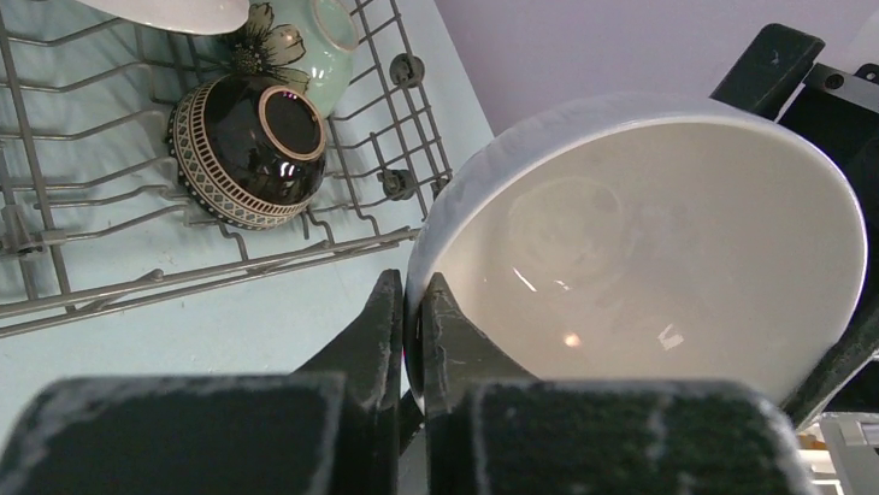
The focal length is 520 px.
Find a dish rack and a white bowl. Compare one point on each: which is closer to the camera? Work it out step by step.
Dish rack: pixel (53, 211), depth ~ 27.4 cm
White bowl: pixel (642, 240), depth ~ 15.4 cm
Comparison: 15.4 < 27.4
Closer to the camera: white bowl
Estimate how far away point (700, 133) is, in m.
0.122
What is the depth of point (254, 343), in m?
0.352
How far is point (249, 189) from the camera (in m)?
0.329
